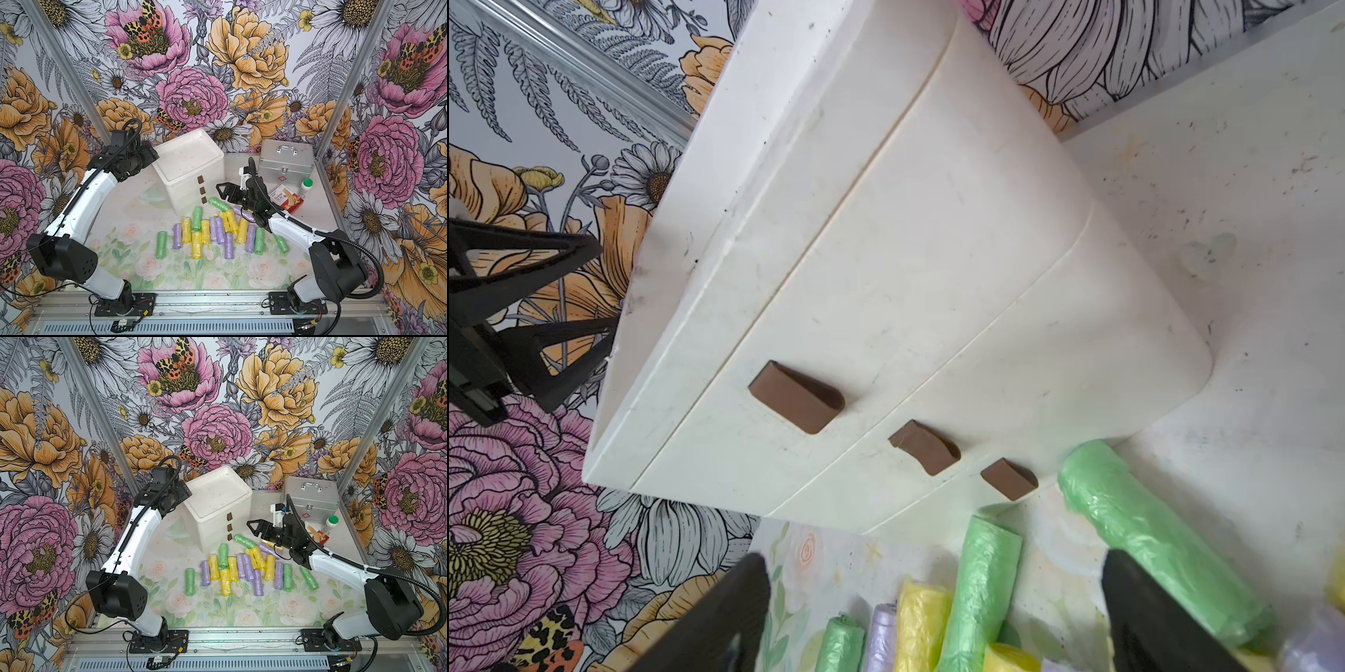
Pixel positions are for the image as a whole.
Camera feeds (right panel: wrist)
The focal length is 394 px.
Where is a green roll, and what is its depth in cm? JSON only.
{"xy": [981, 585], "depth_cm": 26.2}
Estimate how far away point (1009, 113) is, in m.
0.123
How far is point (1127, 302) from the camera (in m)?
0.173
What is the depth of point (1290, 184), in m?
0.245
